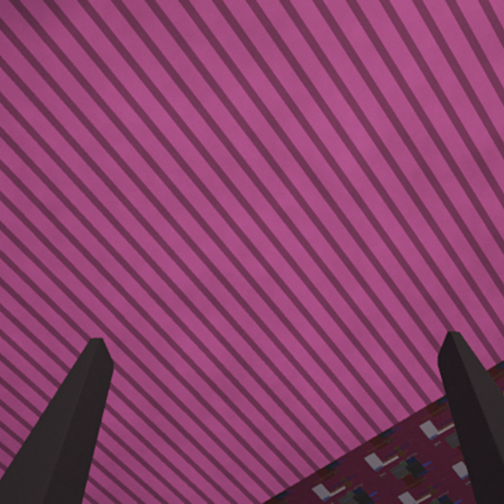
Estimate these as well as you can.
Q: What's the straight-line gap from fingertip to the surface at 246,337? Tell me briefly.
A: Estimated at 24.4 centimeters.
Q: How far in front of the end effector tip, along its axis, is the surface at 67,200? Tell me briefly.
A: 18.9 centimeters along the approach axis.
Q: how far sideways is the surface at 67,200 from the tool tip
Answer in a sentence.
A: My estimate is 14.3 centimeters to the left.
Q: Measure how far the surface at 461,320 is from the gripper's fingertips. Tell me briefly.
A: 28.3 centimeters in a straight line.
